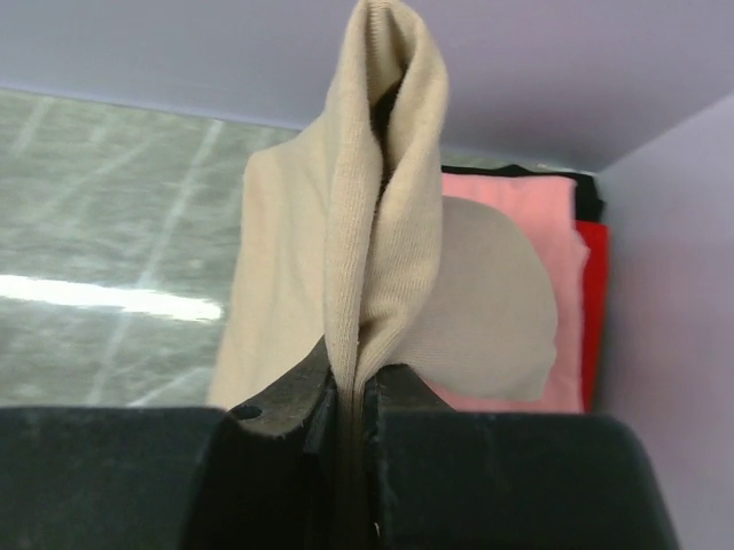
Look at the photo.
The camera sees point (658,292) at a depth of 33.5 centimeters.
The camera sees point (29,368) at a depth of 37.1 centimeters.
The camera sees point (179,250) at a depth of 39.2 centimeters.
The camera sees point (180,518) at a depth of 3.0 centimeters.
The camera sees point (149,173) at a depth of 39.7 centimeters.
